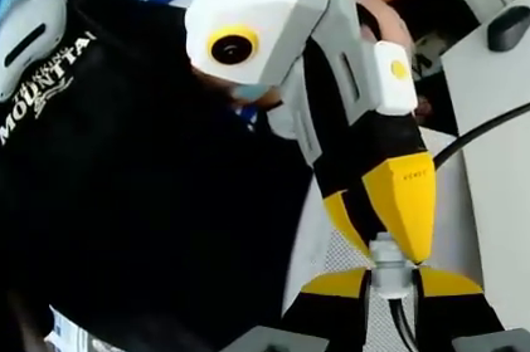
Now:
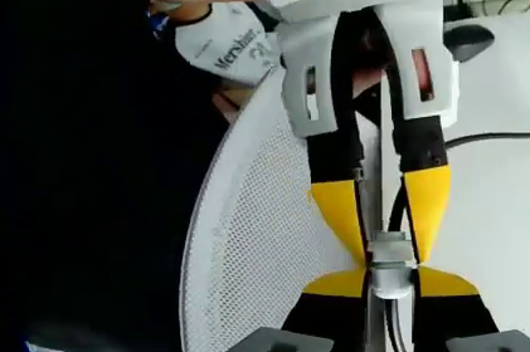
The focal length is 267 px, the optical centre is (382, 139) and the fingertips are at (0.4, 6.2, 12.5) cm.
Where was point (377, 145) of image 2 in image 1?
[457, 150]
